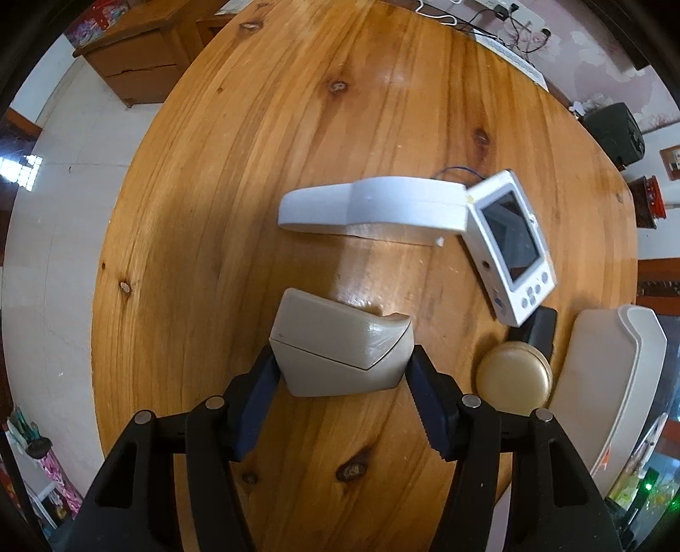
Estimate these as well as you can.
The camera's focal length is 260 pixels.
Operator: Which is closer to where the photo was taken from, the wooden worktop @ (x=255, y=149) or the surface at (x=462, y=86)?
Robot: wooden worktop @ (x=255, y=149)
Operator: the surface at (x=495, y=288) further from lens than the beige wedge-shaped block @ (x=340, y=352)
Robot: yes
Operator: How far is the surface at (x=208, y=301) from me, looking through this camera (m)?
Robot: 0.131
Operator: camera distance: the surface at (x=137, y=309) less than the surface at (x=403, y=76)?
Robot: yes
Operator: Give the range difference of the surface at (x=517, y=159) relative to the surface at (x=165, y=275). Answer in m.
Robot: 0.038
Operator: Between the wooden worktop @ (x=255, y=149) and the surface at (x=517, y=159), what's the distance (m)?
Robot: 0.203
